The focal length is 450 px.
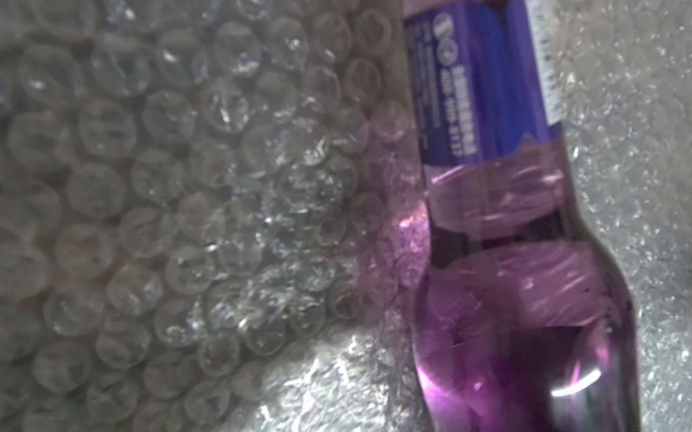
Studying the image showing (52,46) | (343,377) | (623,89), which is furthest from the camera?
(623,89)

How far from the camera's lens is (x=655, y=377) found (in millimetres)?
178

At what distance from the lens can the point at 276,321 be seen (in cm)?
11.4

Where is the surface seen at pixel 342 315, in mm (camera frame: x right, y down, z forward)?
(0, 24, 119)

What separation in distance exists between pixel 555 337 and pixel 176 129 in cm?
8.4

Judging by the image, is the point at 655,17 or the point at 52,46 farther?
the point at 655,17

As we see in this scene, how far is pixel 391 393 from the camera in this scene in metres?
0.129

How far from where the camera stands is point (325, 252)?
116 millimetres

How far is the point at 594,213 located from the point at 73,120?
0.481ft

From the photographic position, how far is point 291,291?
114 mm

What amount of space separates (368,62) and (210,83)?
0.036m

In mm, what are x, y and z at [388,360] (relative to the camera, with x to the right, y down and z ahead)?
(13, 39, 126)

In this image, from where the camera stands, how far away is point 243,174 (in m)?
0.107

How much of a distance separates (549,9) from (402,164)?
6.4cm

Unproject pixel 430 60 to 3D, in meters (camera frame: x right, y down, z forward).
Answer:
(0.016, -0.026, 0.082)

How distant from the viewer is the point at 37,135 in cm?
9.4

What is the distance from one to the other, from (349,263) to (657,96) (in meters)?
0.129

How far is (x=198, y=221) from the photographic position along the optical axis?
4.14 inches

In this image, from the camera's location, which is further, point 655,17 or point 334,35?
point 655,17

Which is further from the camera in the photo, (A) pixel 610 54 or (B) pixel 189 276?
(A) pixel 610 54

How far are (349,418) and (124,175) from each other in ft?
0.256

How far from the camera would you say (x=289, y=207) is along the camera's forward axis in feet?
0.364

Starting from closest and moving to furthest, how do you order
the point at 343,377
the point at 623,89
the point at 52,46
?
1. the point at 52,46
2. the point at 343,377
3. the point at 623,89
